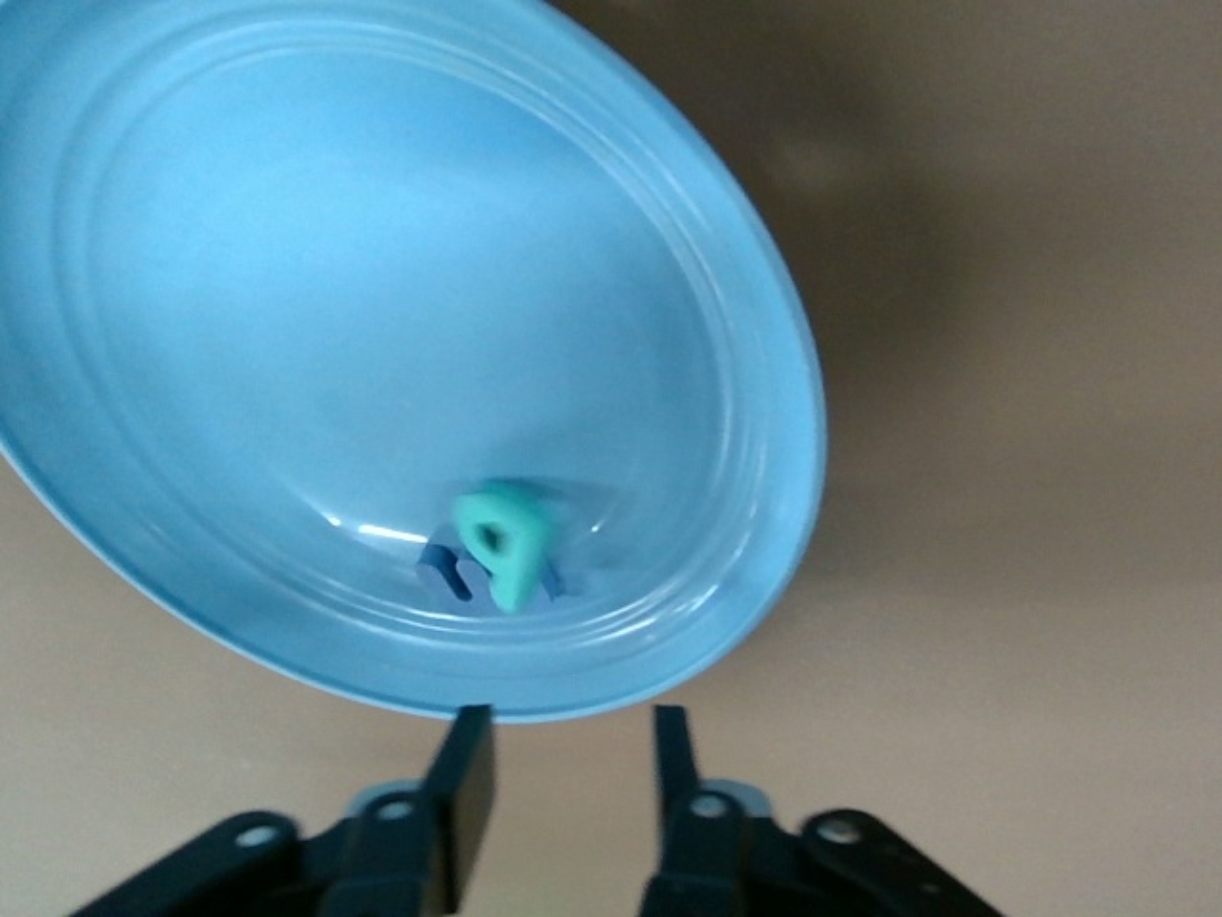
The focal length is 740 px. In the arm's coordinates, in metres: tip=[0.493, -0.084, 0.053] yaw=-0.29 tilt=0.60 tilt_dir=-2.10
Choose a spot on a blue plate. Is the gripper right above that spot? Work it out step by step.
Blue plate: at (289, 287)
Where the gripper would land: (603, 595)
Gap right in the picture ≈ -0.069 m
Gap up in the picture ≈ 0.083 m
Picture right, in the arm's axes = (cos(yaw), sin(yaw)) = (cos(-0.29), sin(-0.29)) = (0.958, -0.286)
Picture up, in the arm's axes = (-sin(yaw), cos(yaw)) = (0.286, 0.958)
Move = gap right × picture right + gap up × picture up = -0.069 × (0.958, -0.286) + 0.083 × (0.286, 0.958) = (-0.042, 0.099) m
Target = tip + move = (0.493, -0.084) + (-0.042, 0.099) = (0.451, 0.015) m
Length of the move = √((-0.042)² + 0.099²) = 0.108 m
Lined up (within 0.02 m)? 0.108 ≥ 0.02, so no
